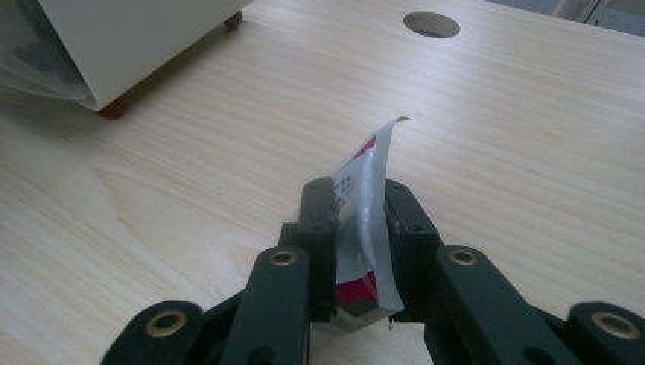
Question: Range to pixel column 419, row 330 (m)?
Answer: 0.126m

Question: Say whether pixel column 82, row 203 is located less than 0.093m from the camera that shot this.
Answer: No

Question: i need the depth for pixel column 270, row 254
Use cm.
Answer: 7.2cm

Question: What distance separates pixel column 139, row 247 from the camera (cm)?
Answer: 14.2cm

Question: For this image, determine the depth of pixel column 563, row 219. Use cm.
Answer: 16.4cm

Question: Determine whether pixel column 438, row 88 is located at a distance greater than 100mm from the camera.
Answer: Yes

